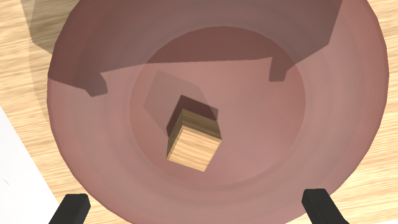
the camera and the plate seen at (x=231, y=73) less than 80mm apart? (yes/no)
no
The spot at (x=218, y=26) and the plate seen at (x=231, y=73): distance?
~33mm
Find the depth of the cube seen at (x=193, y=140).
~166mm
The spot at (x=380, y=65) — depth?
~164mm
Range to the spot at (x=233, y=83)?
~181mm
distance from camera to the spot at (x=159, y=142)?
~199mm
